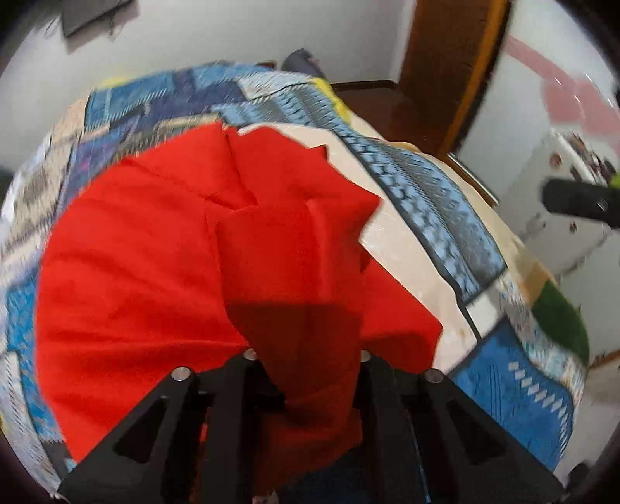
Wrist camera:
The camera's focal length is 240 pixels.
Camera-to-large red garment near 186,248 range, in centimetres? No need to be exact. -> Its depth is about 13 centimetres.
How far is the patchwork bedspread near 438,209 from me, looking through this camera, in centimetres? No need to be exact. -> Its depth is about 20 centimetres.
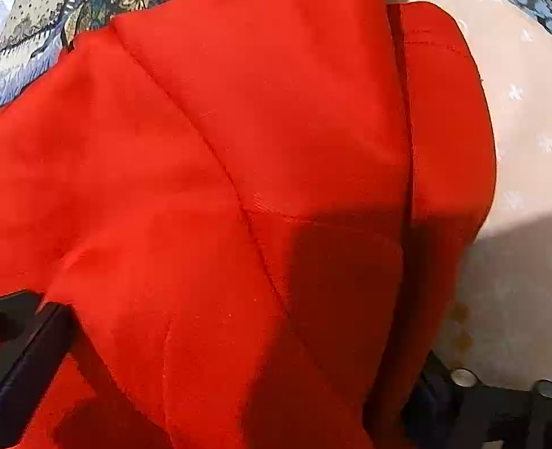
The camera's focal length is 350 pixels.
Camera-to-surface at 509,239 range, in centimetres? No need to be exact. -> Its depth is about 9 centimetres.
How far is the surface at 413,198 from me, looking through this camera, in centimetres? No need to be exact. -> Its depth is about 9 centimetres.
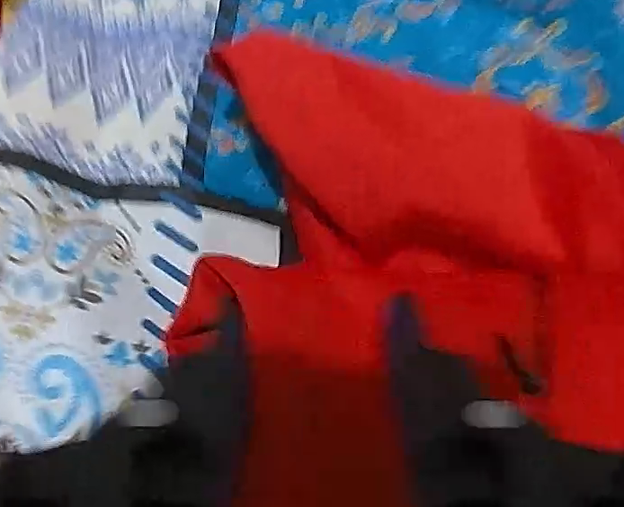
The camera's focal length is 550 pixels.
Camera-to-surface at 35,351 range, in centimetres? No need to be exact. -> Its depth is about 13 centimetres.
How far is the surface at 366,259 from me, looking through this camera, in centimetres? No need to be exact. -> Its depth is about 16 centimetres.
